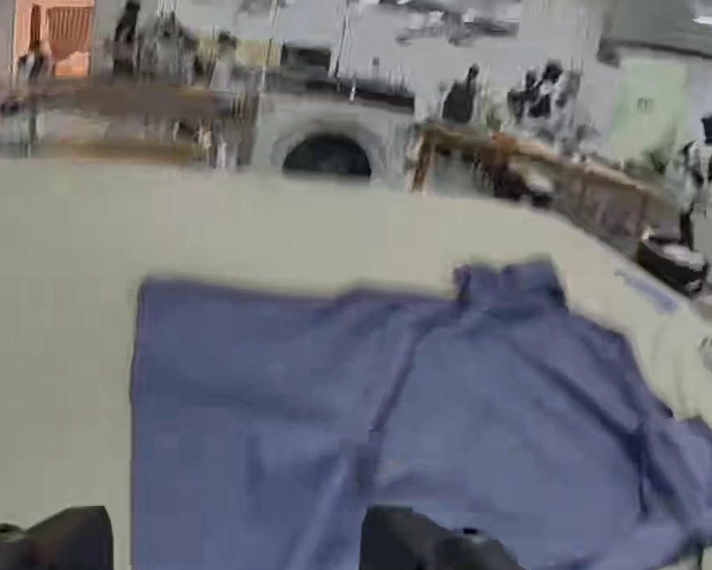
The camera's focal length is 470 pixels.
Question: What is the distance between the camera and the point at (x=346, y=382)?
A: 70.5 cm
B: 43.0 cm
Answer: B

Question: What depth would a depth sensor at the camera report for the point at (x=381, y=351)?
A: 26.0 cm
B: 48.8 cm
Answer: B

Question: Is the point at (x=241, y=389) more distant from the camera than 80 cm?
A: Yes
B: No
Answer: B

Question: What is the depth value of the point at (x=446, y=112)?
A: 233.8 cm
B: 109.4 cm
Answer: A

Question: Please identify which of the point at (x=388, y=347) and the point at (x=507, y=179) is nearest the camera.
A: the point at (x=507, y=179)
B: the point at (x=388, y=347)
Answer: B

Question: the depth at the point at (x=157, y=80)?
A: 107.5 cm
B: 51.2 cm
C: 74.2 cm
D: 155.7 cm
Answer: D

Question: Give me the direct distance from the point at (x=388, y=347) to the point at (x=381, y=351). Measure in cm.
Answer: 1.3 cm

